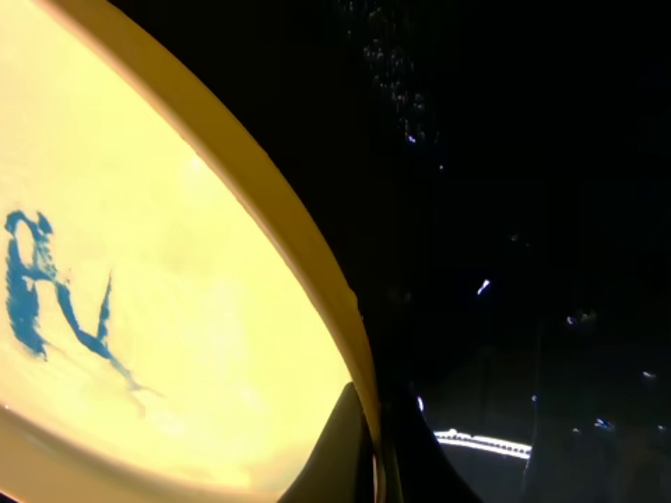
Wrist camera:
[INFO] the stain at pixel (x=24, y=306) distance from lens: 13.6cm
[INFO] deeper of the point at (x=158, y=431) and the point at (x=420, y=387): The point at (x=158, y=431)
[INFO] the point at (x=294, y=435) or the point at (x=55, y=386) nearer camera: The point at (x=294, y=435)
[INFO] nearer the camera, the point at (x=193, y=343) or the point at (x=27, y=465): The point at (x=193, y=343)
[INFO] measured depth of the point at (x=456, y=443): 10.8cm
[INFO] the point at (x=420, y=387) / the stain at pixel (x=24, y=306) distance: 11.5cm
